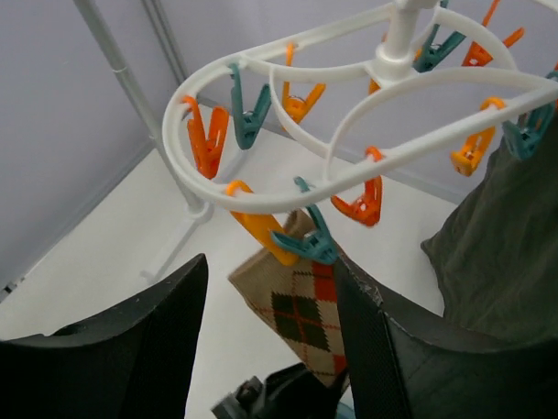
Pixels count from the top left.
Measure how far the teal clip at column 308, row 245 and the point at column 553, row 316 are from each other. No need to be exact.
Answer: 259 millimeters
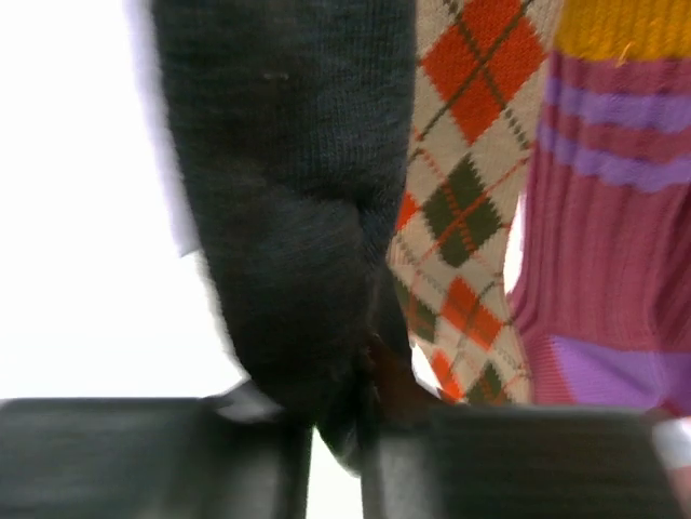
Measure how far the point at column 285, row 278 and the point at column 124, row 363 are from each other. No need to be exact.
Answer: 524 millimeters
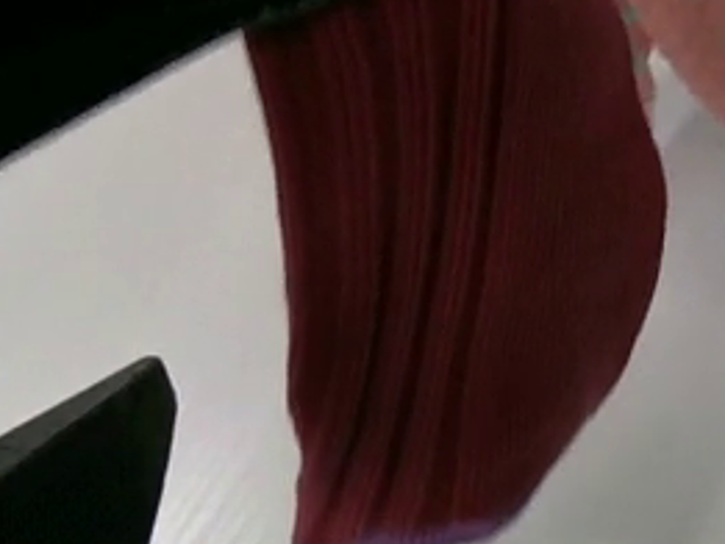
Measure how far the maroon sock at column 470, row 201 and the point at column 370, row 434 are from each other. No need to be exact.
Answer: 31 millimeters
